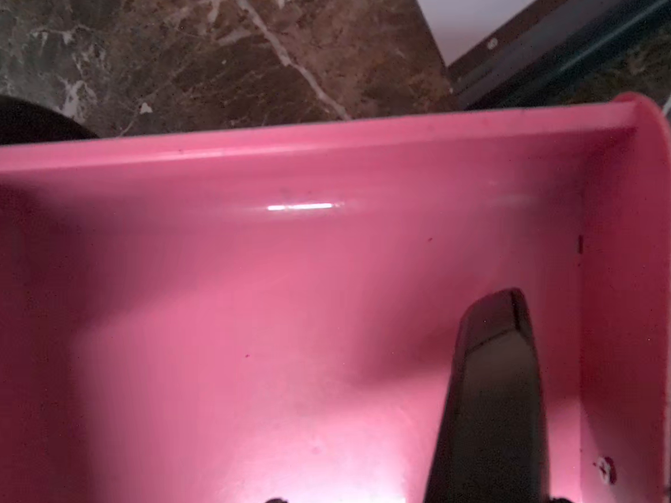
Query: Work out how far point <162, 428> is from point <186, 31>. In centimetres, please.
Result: It's about 18.0 cm.
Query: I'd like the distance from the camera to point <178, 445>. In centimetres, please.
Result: Its depth is about 13.5 cm.
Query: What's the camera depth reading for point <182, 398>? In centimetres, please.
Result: About 13.4 cm from the camera.
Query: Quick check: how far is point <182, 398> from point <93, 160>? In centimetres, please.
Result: It's about 7.1 cm.
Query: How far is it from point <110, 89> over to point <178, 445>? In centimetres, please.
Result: Just about 20.3 cm.
